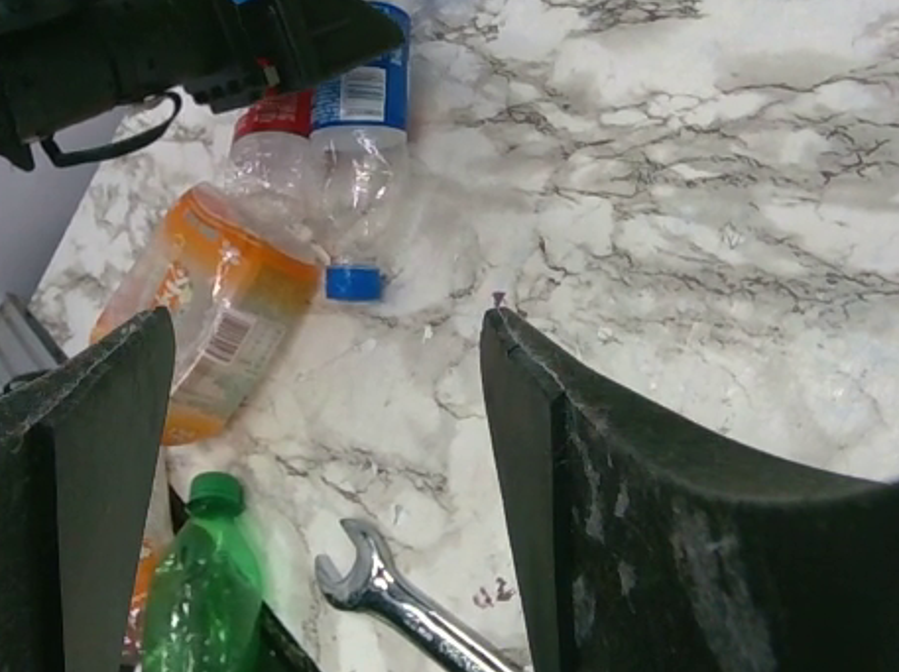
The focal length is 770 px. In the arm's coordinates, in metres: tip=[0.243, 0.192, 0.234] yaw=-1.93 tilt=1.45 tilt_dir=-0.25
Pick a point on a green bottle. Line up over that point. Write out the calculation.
Green bottle: at (201, 631)
Going straight down, the gripper lands at: (721, 498)
Error right in the picture ≈ -0.256 m
Error up in the picture ≈ -0.036 m
Picture right, in the arm's axes = (cos(yaw), sin(yaw)) = (cos(-1.93), sin(-1.93)) = (-0.352, -0.936)
Picture up, in the arm's axes = (-sin(yaw), cos(yaw)) = (0.936, -0.352)
Move = error right * picture right + error up * picture up = -0.256 * (-0.352, -0.936) + (-0.036) * (0.936, -0.352) = (0.056, 0.252) m
Goal = tip + move = (0.243, 0.192) + (0.056, 0.252) = (0.299, 0.444) m
Length of the move = sqrt(0.056^2 + 0.252^2) = 0.258 m
Lined up to begin with (within 0.02 m)? 0.258 >= 0.02, so no
